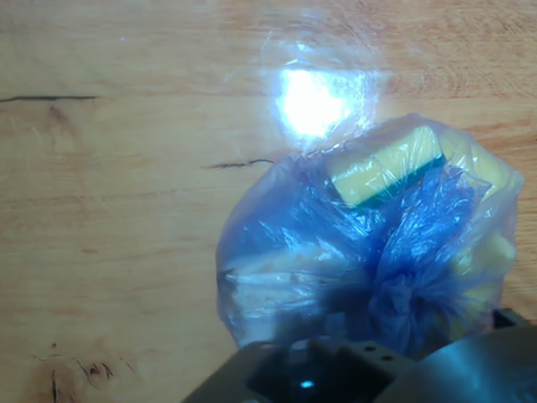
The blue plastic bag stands 0.128 metres high.
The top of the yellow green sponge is 0.108 metres above the table.
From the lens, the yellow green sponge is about 0.317 metres away.
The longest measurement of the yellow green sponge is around 0.072 metres.
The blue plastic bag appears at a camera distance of 0.315 metres.
